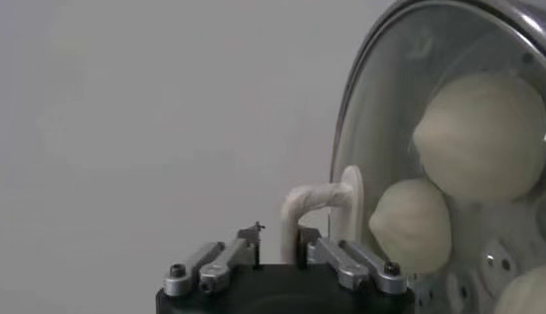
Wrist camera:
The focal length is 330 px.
What's the camera's distance to the surface at x=48, y=264 (centimeters)?
Answer:
46.4
I want to know how far the surface at x=69, y=8 is from the camera. In centimeters, please.
Answer:
44.9
Please compute the straight-line distance between the surface at x=184, y=204 and the surface at x=1, y=245. In centimeters, please.
Answer:
27.7
Check whether the distance from the camera to the surface at x=162, y=172 exceeds 69 cm.
Answer:
nope
Is distance camera to the surface at x=184, y=204 smaller than 30 cm?
Answer:
nope
